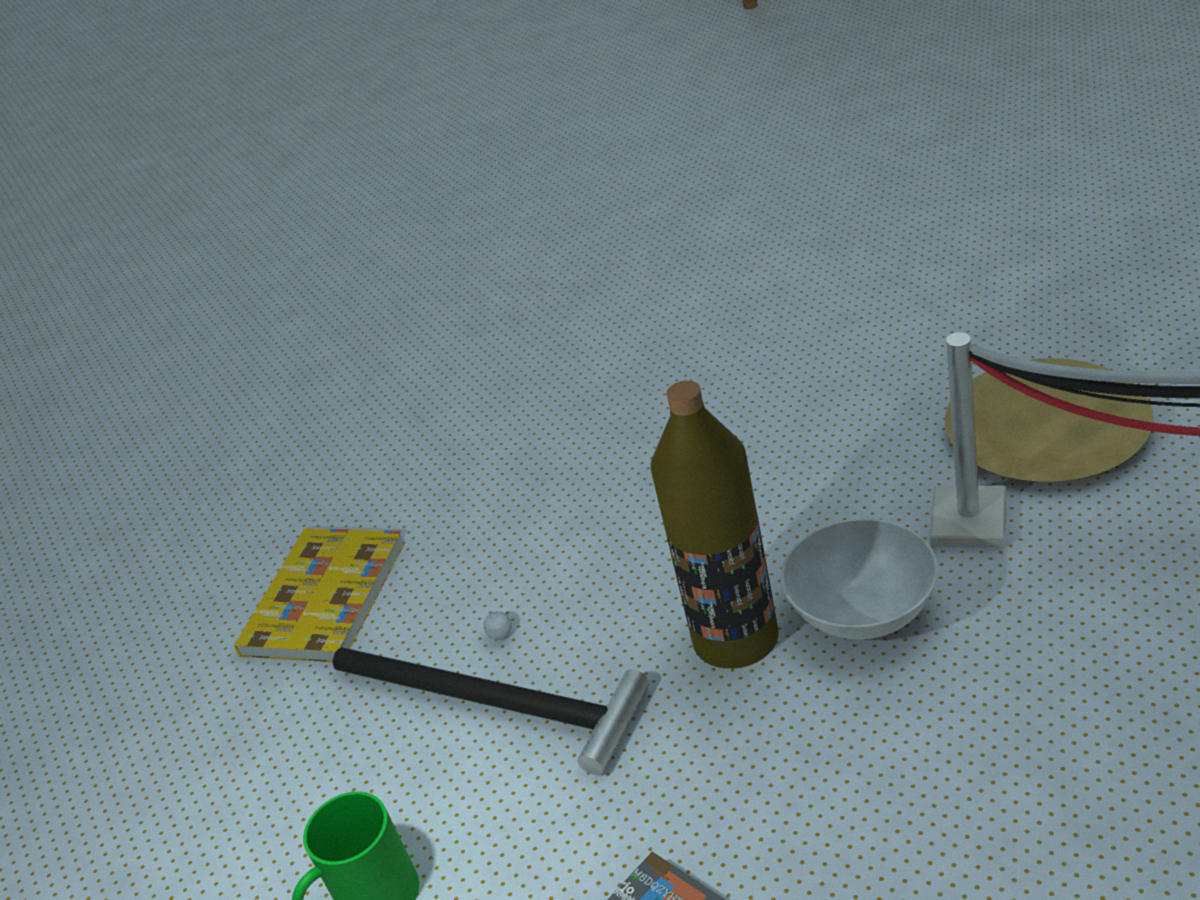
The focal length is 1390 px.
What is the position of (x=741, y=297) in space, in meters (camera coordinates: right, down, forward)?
(0.192, -0.207, 1.885)

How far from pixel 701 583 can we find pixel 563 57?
5.383 ft

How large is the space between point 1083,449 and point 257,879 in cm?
95.6

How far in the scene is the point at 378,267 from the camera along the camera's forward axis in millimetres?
2166

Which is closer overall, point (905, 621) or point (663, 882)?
point (663, 882)

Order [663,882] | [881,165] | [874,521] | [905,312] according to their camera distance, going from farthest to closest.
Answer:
[881,165] → [905,312] → [874,521] → [663,882]

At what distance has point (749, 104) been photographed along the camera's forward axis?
2.344 m

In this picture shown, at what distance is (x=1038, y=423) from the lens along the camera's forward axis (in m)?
1.551

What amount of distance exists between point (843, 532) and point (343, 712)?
0.547 meters

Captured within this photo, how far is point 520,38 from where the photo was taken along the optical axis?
279.8 centimetres

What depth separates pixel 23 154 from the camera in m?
2.868

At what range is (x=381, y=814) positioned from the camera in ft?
3.997

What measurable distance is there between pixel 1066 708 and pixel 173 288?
1.581m

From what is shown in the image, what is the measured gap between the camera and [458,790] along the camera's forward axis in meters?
1.319

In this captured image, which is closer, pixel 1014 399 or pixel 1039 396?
pixel 1039 396

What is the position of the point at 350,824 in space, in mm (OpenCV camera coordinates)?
(-222, 334, 1237)

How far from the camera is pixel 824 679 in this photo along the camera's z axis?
4.370ft

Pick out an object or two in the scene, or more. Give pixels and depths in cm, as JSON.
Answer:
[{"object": "bottle", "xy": [713, 534], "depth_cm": 125.7}, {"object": "plate", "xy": [1048, 431], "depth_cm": 153.7}]
